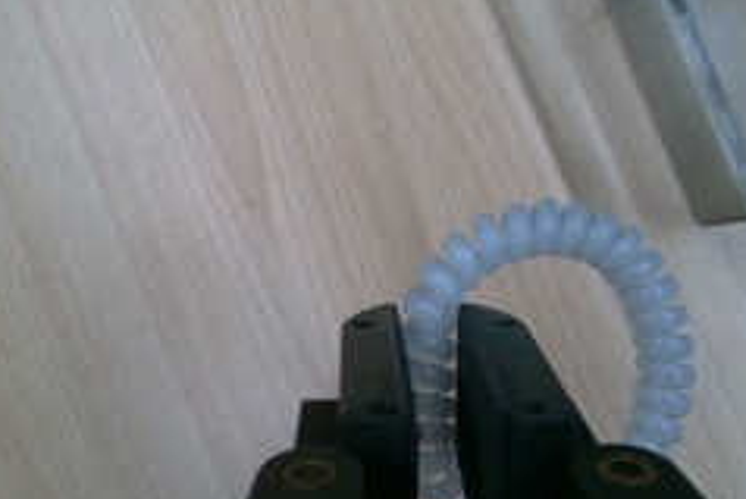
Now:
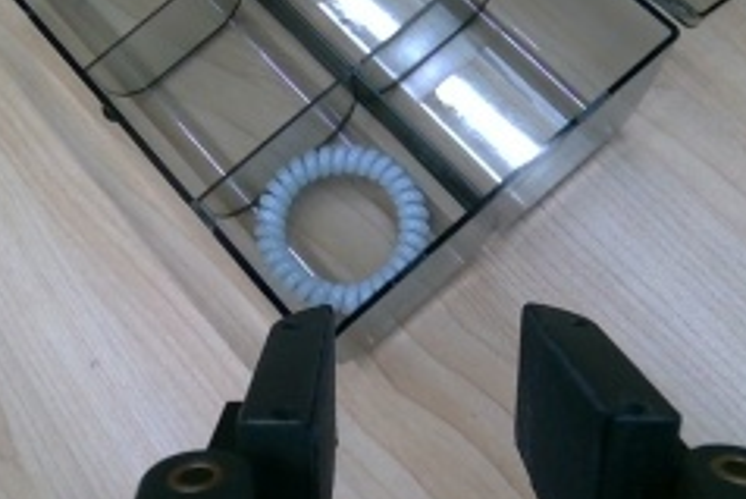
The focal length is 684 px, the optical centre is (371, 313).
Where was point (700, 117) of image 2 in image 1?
out of view
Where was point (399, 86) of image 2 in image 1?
out of view
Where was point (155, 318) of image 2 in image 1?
[472, 95]
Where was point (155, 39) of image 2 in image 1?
out of view
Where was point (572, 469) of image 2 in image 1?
on the gripper
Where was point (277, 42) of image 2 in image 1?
out of view
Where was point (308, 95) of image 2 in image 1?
out of view
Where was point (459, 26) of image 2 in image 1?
out of view
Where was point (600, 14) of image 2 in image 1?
out of view
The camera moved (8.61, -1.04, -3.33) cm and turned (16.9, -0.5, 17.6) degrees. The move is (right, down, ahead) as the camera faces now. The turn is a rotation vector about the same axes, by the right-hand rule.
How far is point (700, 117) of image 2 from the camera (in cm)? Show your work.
Same point in image 1: out of view, so can't triangulate
Depth by eye ≈ 21.3 cm
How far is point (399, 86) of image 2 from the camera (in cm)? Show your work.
Same point in image 1: out of view, so can't triangulate
Depth by eye ≈ 22.5 cm
